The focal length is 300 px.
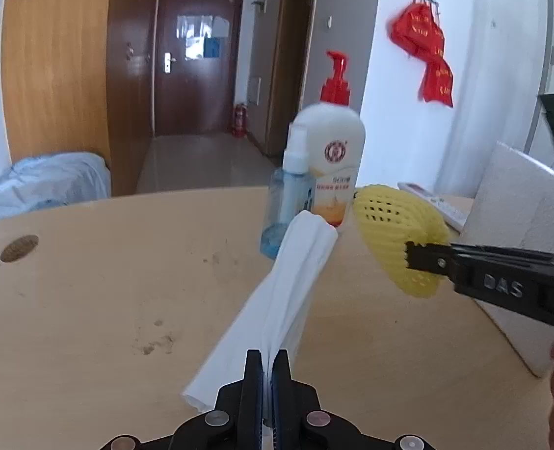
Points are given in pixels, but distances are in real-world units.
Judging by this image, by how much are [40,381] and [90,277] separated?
0.114 meters

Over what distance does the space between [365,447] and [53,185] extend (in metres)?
1.299

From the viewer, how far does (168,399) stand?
0.151 meters

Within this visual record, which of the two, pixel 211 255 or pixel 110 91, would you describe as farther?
pixel 110 91

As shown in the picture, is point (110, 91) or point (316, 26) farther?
point (316, 26)

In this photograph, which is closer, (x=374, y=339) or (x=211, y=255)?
(x=374, y=339)

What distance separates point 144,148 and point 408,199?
292.2cm

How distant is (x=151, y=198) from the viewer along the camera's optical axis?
383 millimetres

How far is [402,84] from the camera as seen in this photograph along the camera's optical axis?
144.5 centimetres

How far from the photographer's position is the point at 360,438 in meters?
0.060

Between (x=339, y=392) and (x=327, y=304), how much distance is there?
0.084 meters

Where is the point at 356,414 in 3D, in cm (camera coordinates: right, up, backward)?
(5.2, -11.5, -15.6)

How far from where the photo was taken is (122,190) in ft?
5.301

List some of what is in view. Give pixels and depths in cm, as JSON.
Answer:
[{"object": "wooden table", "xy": [76, 321], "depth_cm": 19.0}, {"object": "white tissue", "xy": [277, 299], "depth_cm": 12.5}]

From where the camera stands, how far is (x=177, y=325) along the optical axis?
0.204 metres

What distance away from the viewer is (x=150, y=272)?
0.253 metres

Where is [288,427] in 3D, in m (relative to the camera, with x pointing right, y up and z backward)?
(0.004, -0.053, -0.067)

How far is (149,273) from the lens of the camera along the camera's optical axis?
0.252 m
